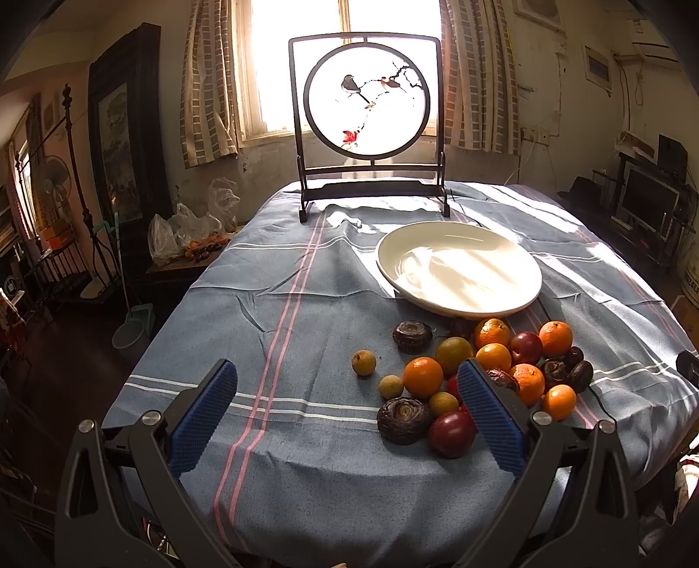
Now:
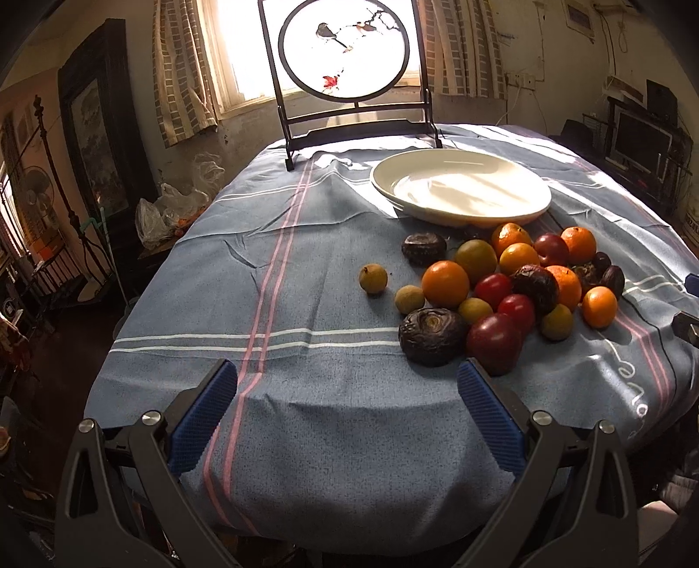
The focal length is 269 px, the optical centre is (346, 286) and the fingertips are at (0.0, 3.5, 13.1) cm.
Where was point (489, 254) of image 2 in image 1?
[466, 352]
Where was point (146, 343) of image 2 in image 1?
[162, 385]
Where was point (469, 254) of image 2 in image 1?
[448, 351]
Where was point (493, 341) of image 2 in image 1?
[450, 434]
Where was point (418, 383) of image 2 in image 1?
[386, 458]
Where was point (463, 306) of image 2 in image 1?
[433, 399]
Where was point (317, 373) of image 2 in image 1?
[309, 440]
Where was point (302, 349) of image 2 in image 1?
[299, 417]
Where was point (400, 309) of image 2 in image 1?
[382, 394]
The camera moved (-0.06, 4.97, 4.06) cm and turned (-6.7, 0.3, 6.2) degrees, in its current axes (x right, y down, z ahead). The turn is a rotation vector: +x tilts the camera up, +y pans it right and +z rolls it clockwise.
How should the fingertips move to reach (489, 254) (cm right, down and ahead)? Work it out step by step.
In image 1: (466, 352)
Lens distortion: too large to triangulate
Depth: about 20.0 cm
Right of the camera: about 11.8 cm
Down from the camera: about -2.7 cm
Offset = (right, down, depth) - fingertips = (11.8, -2.7, 20.0) - (0.0, 3.5, 13.1) = (11.8, -6.2, 6.9) cm
Would the fingertips close on that exact spot? no
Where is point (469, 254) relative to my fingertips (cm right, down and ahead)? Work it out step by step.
In image 1: (448, 351)
Lens distortion: too large to triangulate
Depth: about 20.3 cm
Right of the camera: about 10.0 cm
Down from the camera: about -2.7 cm
Offset = (right, down, depth) - fingertips = (10.0, -2.7, 20.3) - (0.0, 3.5, 13.1) = (10.0, -6.2, 7.2) cm
Would the fingertips close on that exact spot? no
